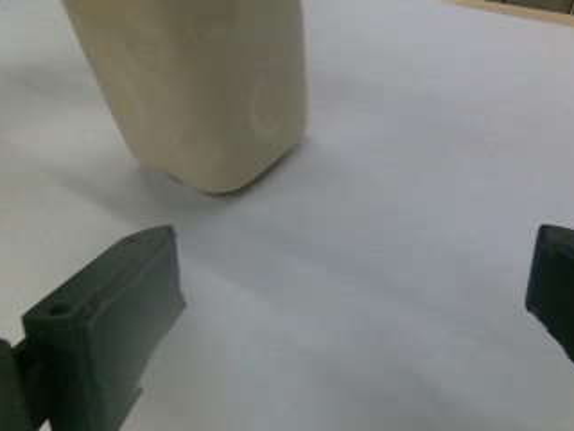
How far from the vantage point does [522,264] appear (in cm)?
15.4

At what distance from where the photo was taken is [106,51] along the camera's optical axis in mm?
162

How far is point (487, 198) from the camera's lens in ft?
0.600

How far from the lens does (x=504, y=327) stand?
5.35 inches

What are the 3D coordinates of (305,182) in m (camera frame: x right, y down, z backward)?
(0.010, -0.017, -0.202)

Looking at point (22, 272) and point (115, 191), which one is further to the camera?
point (115, 191)

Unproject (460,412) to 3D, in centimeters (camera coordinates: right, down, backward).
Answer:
(5.5, 6.2, -11.8)

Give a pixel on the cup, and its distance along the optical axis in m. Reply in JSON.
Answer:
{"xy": [198, 88], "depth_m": 0.151}

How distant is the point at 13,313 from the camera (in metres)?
0.161

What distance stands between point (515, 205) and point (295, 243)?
10.7 centimetres

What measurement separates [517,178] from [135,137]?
19.3cm

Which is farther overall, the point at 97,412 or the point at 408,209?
the point at 408,209

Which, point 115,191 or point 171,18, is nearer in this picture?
point 171,18

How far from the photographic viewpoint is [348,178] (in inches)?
7.94

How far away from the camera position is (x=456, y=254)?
0.161 m

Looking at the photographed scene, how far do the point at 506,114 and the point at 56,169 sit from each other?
0.885 ft

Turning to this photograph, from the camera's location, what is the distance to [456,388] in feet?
0.404

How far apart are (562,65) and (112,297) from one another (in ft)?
1.104
